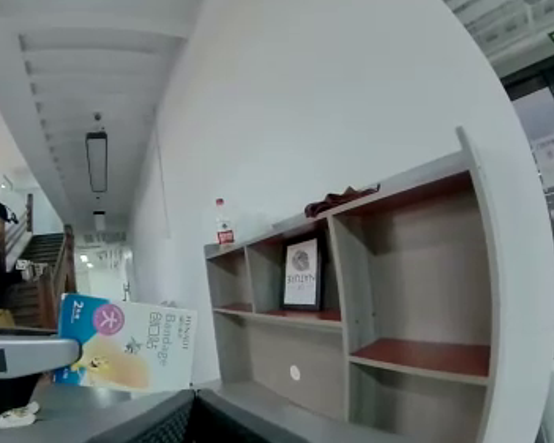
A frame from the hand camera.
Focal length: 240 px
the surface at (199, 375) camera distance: 1.34 m
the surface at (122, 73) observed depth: 1.61 m
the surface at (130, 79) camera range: 1.70 m
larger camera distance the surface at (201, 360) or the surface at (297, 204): the surface at (201, 360)
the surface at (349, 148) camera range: 0.60 m
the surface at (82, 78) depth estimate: 1.45 m
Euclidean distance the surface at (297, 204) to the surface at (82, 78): 2.06 m
